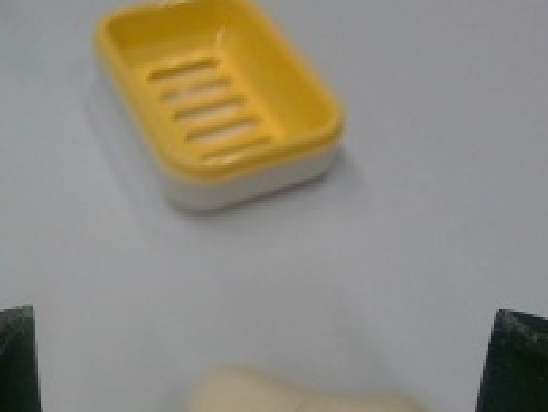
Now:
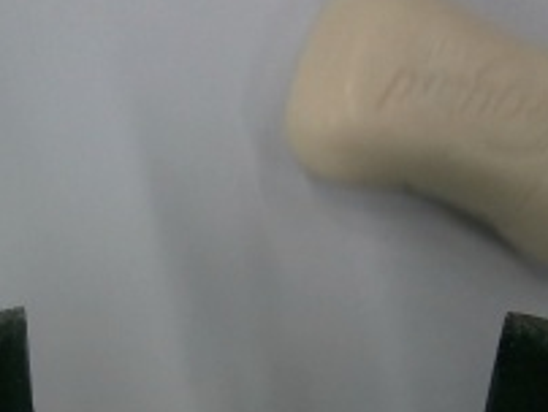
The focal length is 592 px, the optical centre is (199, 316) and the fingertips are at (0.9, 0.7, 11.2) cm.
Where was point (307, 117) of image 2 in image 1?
out of view
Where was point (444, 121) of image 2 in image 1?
out of view
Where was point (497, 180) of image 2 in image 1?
out of view
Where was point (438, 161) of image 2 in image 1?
out of view
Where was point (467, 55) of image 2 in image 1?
[285, 402]
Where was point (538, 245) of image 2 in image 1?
out of view
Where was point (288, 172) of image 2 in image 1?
out of view
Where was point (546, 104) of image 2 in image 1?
out of view
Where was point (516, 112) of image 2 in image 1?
out of view
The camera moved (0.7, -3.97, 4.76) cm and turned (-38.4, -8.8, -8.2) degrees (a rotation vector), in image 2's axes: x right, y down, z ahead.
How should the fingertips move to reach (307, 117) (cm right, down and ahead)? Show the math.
Match in image 1: out of view, so can't triangulate
Depth by eye ≈ 14.1 cm
Right of the camera = (x − centre x) × depth ÷ focal length = (307 − 199) × 14.1 ÷ 592 = 2.6 cm
Down from the camera = (y − centre y) × depth ÷ focal length = (117 − 316) × 14.1 ÷ 592 = -4.7 cm
From the fingertips = (right, down, depth) − fingertips = (2.6, -4.7, 14.1) − (0.9, 0.7, 11.2) = (1.7, -5.4, 2.9) cm
If I closed now, would that point be between the fingertips? no
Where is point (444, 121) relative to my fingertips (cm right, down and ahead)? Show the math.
Match in image 1: out of view, so can't triangulate
Depth by eye ≈ 13.1 cm
Right of the camera = (x − centre x) × depth ÷ focal length = (444 − 199) × 13.1 ÷ 592 = 5.4 cm
Down from the camera = (y − centre y) × depth ÷ focal length = (121 − 316) × 13.1 ÷ 592 = -4.3 cm
From the fingertips = (right, down, depth) − fingertips = (5.4, -4.3, 13.1) − (0.9, 0.7, 11.2) = (4.5, -5.0, 1.9) cm
If I closed now, would that point be between the fingertips? no
